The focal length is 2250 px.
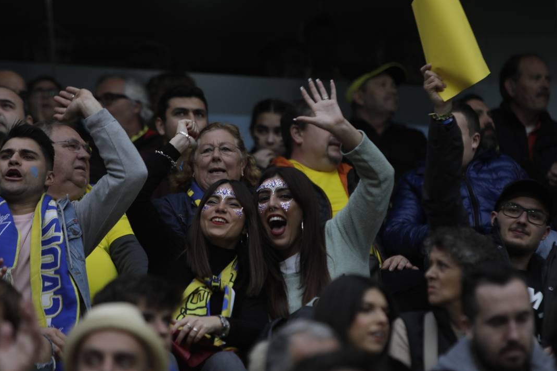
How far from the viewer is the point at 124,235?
40.7ft

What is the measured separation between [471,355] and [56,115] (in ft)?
11.0

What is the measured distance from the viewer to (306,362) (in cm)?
762

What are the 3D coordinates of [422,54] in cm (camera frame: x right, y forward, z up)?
(123, 1937, 113)

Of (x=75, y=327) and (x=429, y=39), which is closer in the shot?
(x=75, y=327)

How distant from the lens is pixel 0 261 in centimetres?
997

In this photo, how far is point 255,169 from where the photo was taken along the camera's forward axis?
1352 cm

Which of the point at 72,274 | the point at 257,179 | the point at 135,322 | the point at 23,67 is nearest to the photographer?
the point at 135,322

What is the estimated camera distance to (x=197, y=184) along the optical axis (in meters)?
13.3

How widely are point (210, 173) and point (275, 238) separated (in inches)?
64.5

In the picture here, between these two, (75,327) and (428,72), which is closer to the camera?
(75,327)

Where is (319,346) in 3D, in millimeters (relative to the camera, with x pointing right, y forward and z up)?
(149, 8155, -583)

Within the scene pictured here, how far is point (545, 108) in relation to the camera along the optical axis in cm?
1718

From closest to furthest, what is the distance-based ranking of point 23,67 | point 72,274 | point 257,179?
point 72,274 < point 257,179 < point 23,67

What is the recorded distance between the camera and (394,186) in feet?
47.8

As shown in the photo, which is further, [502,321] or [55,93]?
[55,93]

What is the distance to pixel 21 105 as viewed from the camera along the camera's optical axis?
47.7 ft

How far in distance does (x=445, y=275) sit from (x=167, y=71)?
845 centimetres

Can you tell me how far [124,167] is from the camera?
11.1 meters

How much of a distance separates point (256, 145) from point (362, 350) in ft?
26.7

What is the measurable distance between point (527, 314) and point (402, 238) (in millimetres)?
4125

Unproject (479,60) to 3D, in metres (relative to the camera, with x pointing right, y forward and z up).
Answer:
(1.05, 11.75, 0.65)

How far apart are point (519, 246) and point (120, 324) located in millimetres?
4363
